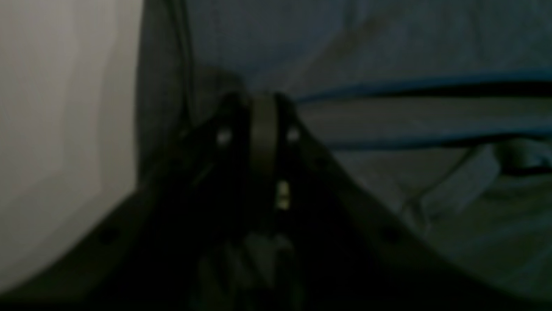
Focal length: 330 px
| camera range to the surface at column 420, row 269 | 0.060 metres |
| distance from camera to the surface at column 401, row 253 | 0.063 metres |
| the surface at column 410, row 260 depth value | 0.061 metres |
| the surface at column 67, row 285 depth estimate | 0.053 metres |
